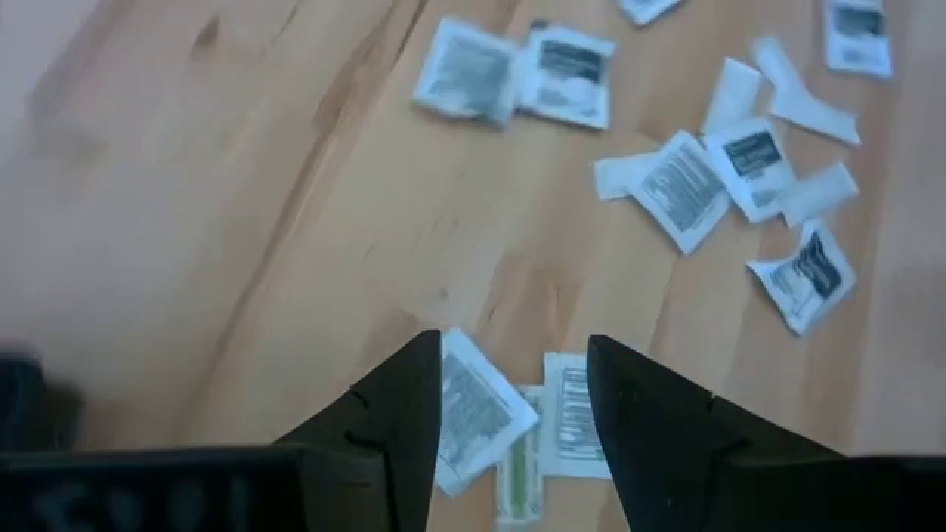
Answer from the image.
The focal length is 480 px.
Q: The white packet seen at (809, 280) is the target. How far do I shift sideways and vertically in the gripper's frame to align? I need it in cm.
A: Right 17.5 cm and down 4.0 cm.
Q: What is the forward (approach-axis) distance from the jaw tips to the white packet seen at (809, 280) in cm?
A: 15.1 cm.
